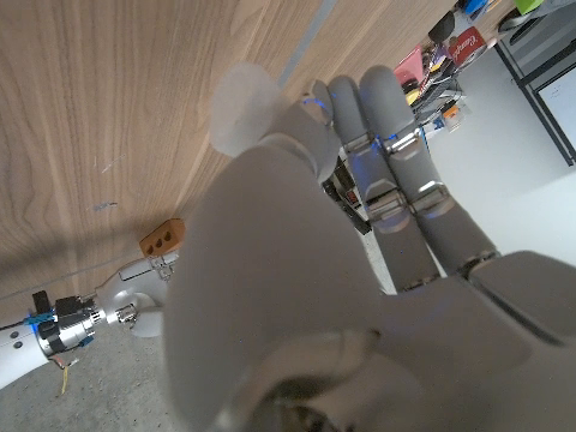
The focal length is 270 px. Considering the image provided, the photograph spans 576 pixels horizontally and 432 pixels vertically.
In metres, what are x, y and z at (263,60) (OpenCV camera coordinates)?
(-0.028, -0.166, 0.322)

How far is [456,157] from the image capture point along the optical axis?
193.8 centimetres

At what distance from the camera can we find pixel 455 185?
1.99 m

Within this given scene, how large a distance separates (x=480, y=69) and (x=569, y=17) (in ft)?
1.45

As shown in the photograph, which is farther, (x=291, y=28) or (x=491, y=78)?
(x=491, y=78)

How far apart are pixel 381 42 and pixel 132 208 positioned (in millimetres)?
470

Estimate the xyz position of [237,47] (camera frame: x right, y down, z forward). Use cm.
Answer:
(-5.2, -16.1, 28.9)

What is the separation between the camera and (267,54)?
0.32 m

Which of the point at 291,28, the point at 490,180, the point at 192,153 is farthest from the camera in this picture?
the point at 490,180

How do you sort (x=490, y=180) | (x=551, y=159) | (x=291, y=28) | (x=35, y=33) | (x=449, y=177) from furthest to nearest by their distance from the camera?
(x=449, y=177) > (x=490, y=180) > (x=551, y=159) > (x=291, y=28) > (x=35, y=33)

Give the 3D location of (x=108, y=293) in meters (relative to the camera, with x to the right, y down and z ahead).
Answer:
(-0.273, 0.110, 0.417)

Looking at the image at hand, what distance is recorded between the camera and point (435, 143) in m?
2.02

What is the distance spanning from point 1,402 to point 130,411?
24.9cm

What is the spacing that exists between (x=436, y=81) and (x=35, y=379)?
1.31 m

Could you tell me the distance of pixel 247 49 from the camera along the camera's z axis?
298mm

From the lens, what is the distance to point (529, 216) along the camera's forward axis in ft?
5.61

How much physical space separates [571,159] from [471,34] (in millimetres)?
1356

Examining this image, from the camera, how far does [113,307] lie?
0.41 meters

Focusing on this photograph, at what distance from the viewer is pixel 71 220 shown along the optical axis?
405mm

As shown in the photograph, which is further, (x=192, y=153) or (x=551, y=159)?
(x=551, y=159)

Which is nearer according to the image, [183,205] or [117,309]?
[117,309]

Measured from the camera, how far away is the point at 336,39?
35.6cm

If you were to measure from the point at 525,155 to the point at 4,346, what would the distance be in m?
2.32
